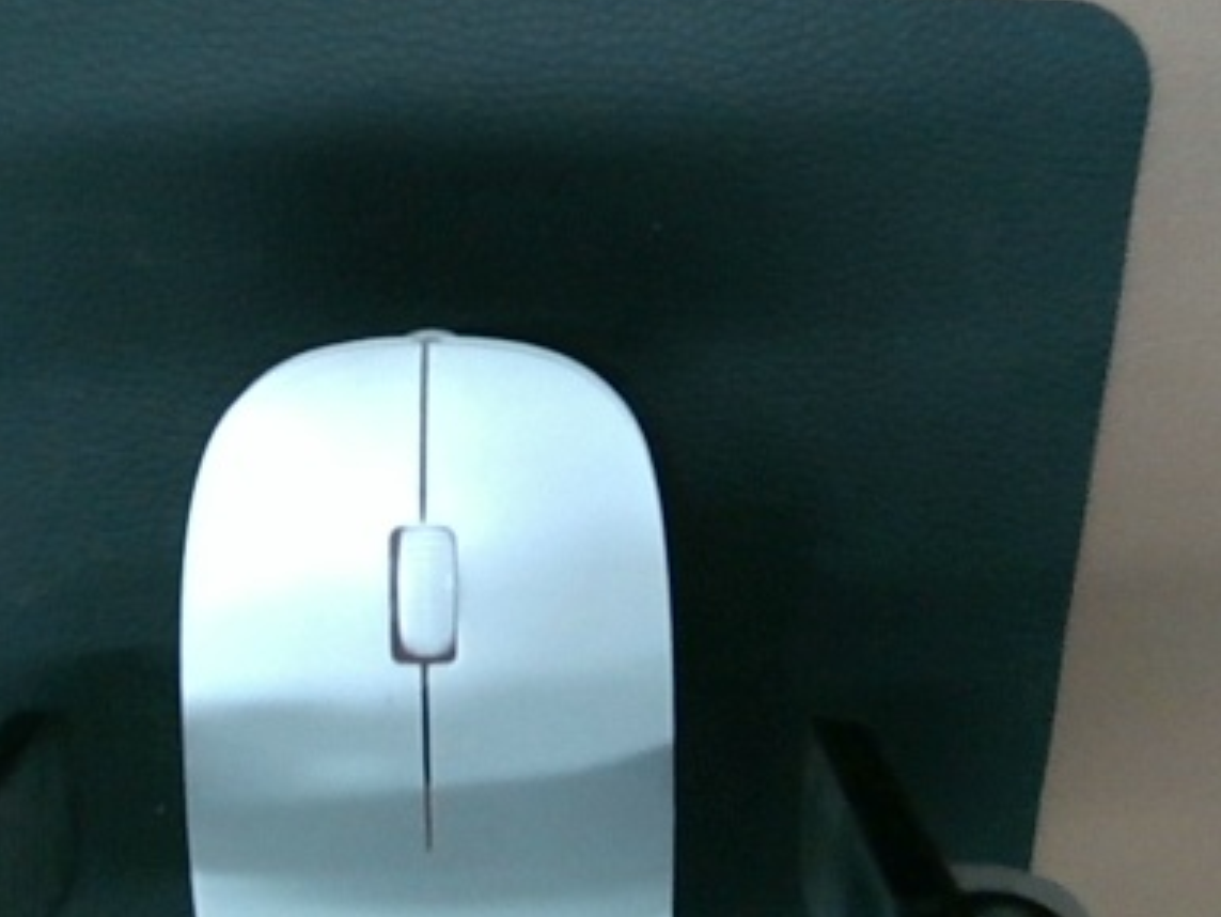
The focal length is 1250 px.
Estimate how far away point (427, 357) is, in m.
0.151
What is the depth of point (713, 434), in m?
0.158
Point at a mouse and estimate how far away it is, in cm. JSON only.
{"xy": [427, 607], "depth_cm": 14.5}
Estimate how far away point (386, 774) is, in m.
0.144
